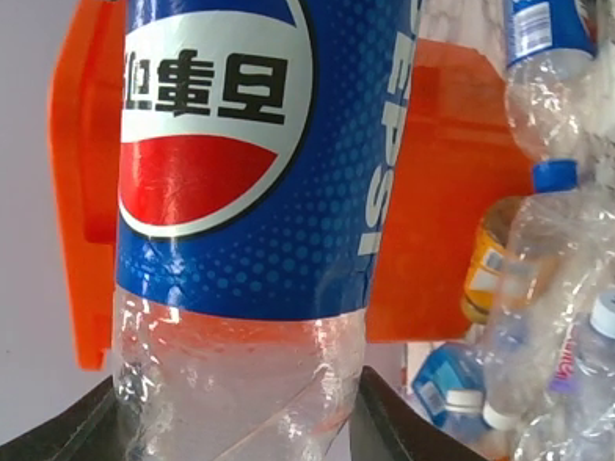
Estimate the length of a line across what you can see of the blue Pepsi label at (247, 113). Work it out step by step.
Real size ~ 5.3 cm
Endpoints: (125, 107), (405, 121)
Apparent size = sqrt((405 - 125)**2 + (121 - 107)**2) = 280 px
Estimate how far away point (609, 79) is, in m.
0.427
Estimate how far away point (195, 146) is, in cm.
10.5
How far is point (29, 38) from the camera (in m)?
0.761
